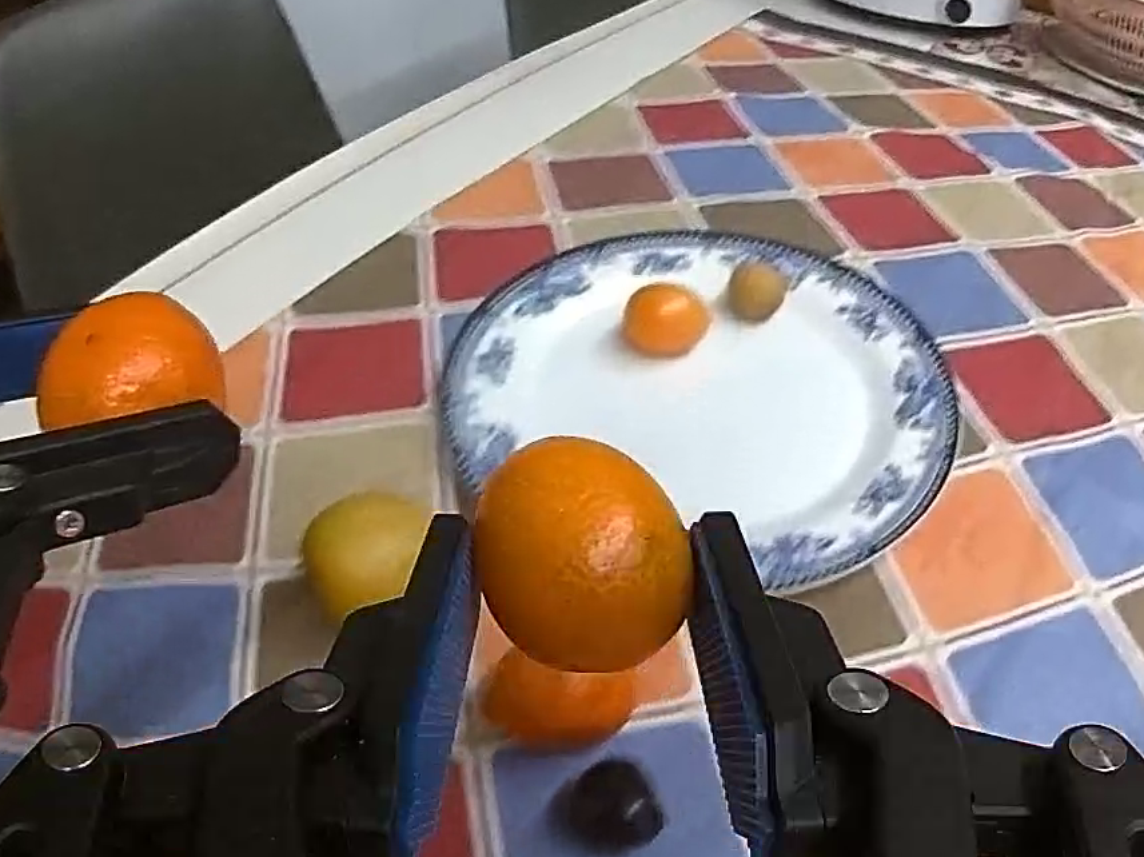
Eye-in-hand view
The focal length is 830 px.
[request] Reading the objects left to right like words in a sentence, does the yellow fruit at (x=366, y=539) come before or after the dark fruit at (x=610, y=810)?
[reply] before
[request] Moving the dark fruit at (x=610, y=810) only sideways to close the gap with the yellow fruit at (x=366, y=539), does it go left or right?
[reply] left
